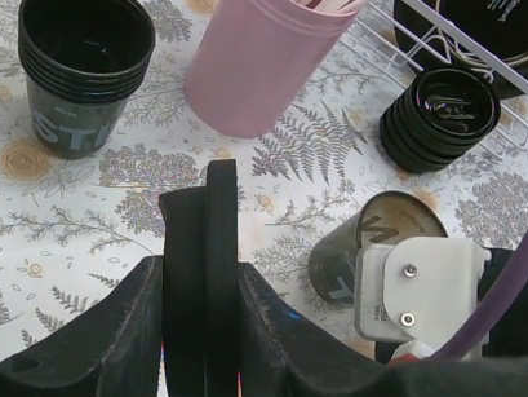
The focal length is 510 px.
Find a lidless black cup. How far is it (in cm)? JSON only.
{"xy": [85, 32], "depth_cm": 37.8}
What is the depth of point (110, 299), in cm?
10.9
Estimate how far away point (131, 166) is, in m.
0.441
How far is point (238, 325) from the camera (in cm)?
12.4
